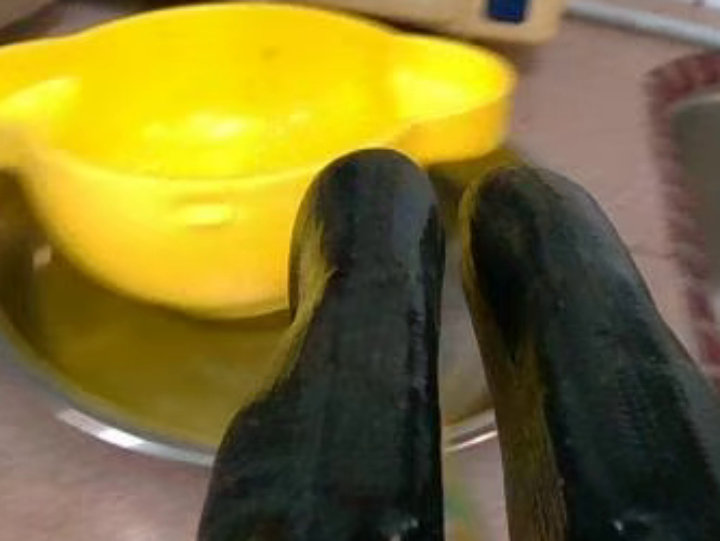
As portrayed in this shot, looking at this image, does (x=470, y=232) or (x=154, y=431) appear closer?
(x=470, y=232)

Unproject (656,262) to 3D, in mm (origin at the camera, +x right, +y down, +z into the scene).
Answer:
(99, -3, 286)

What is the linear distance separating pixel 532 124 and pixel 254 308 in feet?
0.584

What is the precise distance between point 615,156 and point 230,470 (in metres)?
0.301

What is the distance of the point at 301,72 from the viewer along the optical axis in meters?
0.264

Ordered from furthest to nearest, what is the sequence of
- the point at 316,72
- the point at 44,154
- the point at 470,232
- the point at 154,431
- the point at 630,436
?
1. the point at 316,72
2. the point at 44,154
3. the point at 154,431
4. the point at 470,232
5. the point at 630,436

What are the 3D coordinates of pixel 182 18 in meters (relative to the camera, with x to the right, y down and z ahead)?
(-0.053, -0.075, 0.256)

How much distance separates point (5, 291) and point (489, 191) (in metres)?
0.145

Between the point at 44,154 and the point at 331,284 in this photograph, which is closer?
the point at 331,284

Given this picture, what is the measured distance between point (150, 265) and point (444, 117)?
78 mm

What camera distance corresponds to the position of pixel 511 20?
0.346 m

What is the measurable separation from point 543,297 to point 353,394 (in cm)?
2.1

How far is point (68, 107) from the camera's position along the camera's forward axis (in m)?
0.239

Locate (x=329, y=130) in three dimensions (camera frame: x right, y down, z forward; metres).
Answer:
(-0.009, -0.042, 0.261)

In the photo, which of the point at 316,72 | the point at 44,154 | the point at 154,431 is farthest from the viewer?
the point at 316,72

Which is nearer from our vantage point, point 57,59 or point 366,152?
point 366,152

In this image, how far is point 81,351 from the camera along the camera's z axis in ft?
0.697

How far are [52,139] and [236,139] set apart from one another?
5.5 cm

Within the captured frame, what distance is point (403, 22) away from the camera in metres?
0.356

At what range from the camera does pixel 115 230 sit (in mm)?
193

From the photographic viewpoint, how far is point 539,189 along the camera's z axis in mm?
93

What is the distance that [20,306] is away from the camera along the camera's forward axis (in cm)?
20.6

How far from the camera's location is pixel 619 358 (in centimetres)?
6.6
